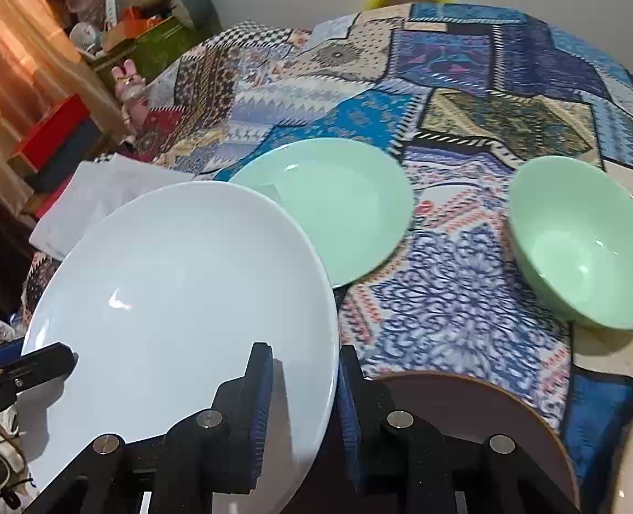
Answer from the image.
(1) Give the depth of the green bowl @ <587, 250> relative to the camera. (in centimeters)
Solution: around 20.9 centimeters
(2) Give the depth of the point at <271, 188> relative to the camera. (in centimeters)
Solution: around 32.8 centimeters
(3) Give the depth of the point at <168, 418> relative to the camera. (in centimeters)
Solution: around 12.6 centimeters
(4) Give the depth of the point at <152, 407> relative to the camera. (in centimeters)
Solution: around 13.2 centimeters
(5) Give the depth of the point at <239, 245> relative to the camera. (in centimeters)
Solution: around 15.3 centimeters
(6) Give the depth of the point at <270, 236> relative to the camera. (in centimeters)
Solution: around 14.4 centimeters
